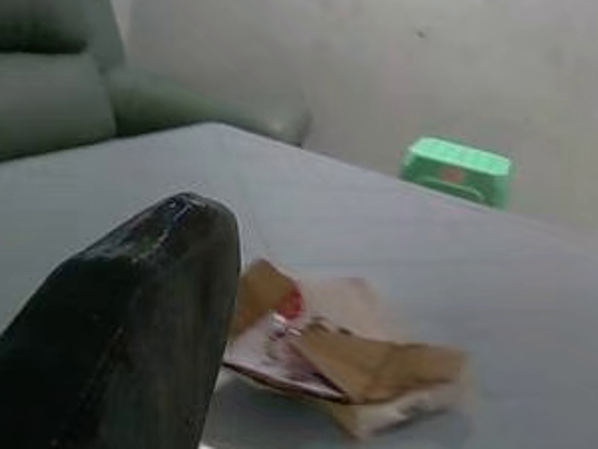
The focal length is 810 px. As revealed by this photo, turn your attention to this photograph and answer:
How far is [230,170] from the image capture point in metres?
0.940

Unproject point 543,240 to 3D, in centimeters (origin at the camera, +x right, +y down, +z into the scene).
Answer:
(27.8, 1.9, 89.9)

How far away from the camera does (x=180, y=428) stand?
0.085 meters

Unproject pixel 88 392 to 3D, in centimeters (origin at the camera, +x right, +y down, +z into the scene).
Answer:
(-1.6, 1.3, 6.7)

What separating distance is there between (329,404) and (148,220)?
393 millimetres

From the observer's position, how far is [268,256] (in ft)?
2.418

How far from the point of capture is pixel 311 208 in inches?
34.39

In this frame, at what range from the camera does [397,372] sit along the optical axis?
50.5 cm

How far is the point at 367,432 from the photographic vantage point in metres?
0.465

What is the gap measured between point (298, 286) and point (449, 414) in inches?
5.11

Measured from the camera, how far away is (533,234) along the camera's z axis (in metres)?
0.915

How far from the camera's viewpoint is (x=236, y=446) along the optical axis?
44.9 cm

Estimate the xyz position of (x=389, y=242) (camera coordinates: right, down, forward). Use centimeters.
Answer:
(9.3, 1.9, 83.0)

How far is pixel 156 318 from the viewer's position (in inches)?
2.91
